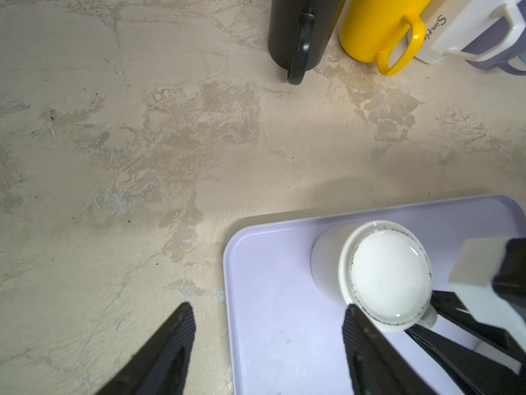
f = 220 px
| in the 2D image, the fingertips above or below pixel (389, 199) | below |
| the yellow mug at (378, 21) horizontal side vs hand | right |
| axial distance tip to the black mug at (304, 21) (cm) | 20.9 |
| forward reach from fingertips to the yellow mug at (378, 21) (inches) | 9.5 |
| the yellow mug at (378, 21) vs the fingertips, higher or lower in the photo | higher |
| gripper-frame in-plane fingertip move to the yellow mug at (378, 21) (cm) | 12.7 to the right, then 13.6 up |
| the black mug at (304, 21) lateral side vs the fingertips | right |
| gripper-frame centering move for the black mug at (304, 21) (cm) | 3.7 to the right, then 13.1 up |
